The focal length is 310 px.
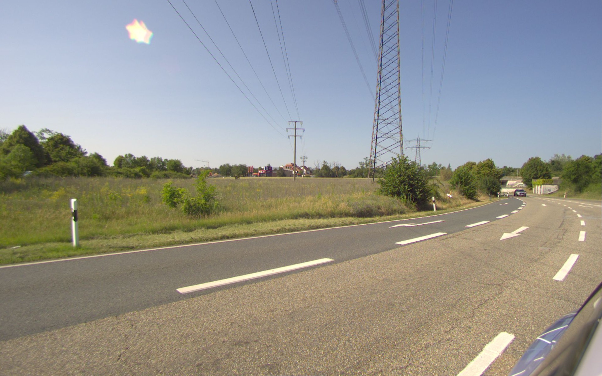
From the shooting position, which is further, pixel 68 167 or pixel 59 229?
pixel 68 167

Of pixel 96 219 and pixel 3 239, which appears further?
pixel 96 219

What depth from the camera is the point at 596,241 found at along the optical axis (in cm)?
900

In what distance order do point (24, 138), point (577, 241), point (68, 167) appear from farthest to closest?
point (24, 138)
point (68, 167)
point (577, 241)

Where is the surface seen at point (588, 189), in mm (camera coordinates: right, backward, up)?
(61191, -65257, -1047)

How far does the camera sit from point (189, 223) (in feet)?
34.5

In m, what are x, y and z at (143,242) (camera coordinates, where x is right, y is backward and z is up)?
(-3.97, -8.04, -1.44)

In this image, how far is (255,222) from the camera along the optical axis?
38.6ft

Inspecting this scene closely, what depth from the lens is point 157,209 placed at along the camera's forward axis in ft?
43.7

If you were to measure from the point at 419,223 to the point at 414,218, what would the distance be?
8.90 ft

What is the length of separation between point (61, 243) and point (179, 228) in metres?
3.10

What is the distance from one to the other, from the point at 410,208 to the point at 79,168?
5002 centimetres

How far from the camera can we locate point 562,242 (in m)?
8.70

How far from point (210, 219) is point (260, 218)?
189 centimetres

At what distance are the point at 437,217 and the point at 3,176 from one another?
126 feet

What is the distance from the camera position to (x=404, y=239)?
29.8 feet

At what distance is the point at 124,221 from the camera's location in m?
10.8

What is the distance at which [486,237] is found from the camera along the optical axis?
31.1 ft

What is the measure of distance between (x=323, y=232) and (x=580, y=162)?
86346 millimetres

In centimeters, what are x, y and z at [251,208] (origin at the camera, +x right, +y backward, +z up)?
(-216, -1496, -113)

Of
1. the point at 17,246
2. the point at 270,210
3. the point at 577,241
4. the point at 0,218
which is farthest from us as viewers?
the point at 270,210

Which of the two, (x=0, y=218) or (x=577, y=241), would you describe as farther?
(x=0, y=218)

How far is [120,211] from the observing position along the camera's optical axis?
40.1 ft
